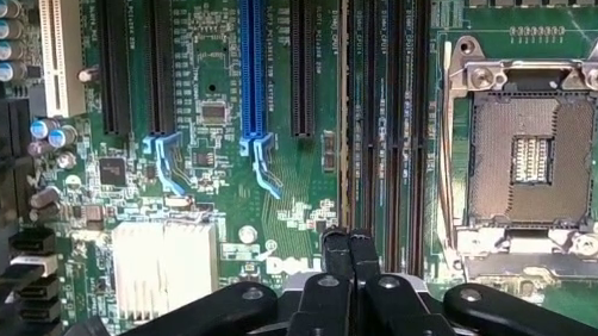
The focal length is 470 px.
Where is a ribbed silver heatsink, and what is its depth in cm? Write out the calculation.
Position in the image: (164, 266)
Edge pixels: (114, 271), (219, 268)
Apparent span = √((219 - 114)² + (271 - 268)²) = 105 px
Physical span ≈ 4.5 cm
Distance from the camera = focal length × physical span / apparent span = 470 × 4.5 / 105 = 20.1 cm
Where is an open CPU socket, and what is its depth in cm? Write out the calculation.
Position in the image: (531, 156)
Edge pixels: (533, 252), (535, 59)
Apparent span = √((535 - 533)² + (252 - 59)²) = 193 px
Physical span ≈ 8.1 cm
Distance from the camera = focal length × physical span / apparent span = 470 × 8.1 / 193 = 19.7 cm
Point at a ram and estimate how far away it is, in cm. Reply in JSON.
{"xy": [346, 74], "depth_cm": 19.2}
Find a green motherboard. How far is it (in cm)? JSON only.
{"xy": [321, 188], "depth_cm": 20.4}
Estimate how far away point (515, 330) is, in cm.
9.1
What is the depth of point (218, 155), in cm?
20.6
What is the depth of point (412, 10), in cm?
19.1
